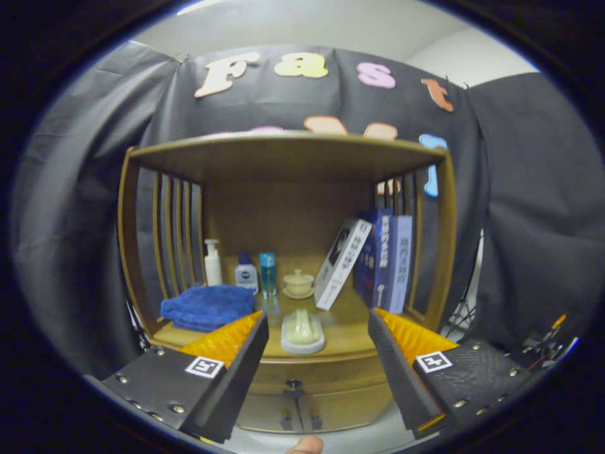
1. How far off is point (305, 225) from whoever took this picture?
61.7 centimetres
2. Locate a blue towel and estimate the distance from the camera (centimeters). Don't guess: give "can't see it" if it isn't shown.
(206, 306), 33.7 centimetres
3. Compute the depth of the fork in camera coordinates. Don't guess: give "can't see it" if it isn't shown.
can't see it
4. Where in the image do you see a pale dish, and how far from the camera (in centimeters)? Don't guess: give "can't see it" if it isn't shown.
(302, 331), 29.7 centimetres
